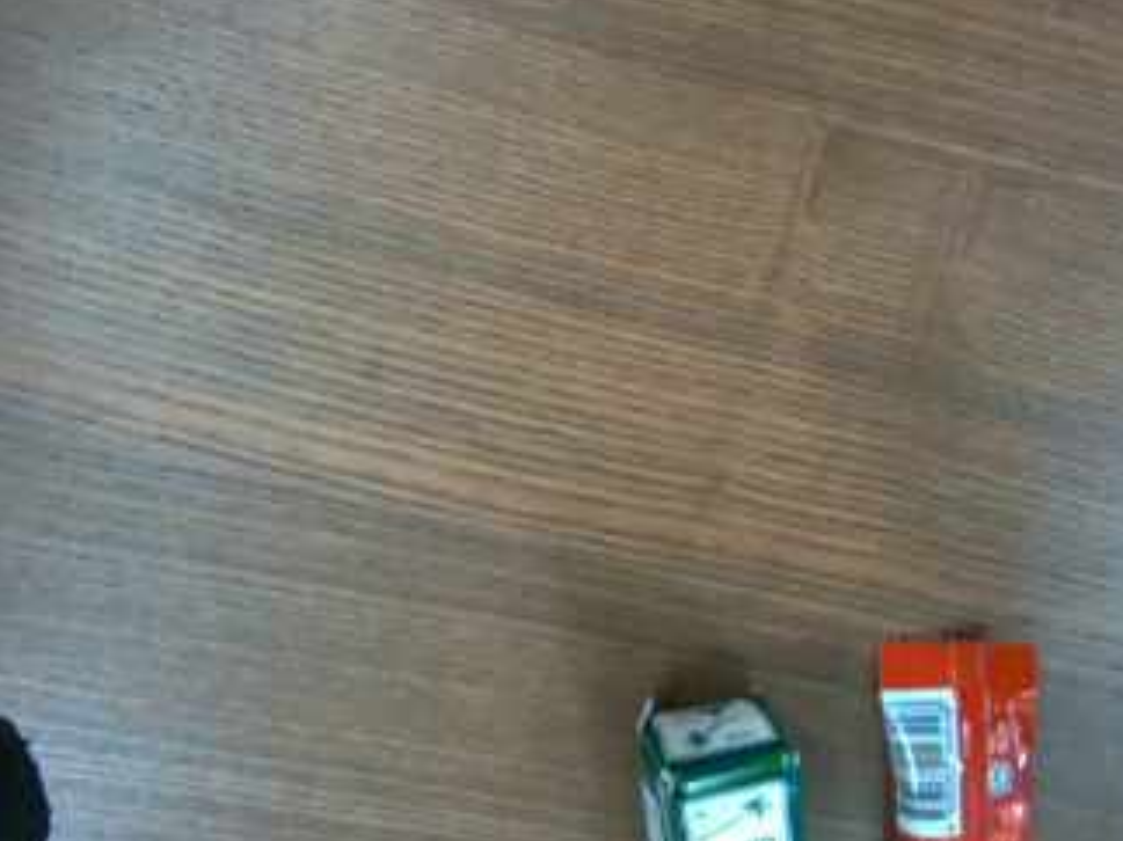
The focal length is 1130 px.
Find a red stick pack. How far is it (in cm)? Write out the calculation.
Pixel: (957, 686)
Opposite edges: (898, 821), (1030, 821)
Size in pixels = 1030 − 898 = 132 px
True size ≈ 3.0 cm
Distance = focal length × true size ÷ size in pixels = 1130 × 3.0 ÷ 132 = 25.7 cm
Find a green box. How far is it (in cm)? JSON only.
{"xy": [724, 797], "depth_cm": 22.3}
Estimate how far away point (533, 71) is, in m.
0.230
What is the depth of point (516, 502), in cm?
24.0
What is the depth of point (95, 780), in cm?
23.7
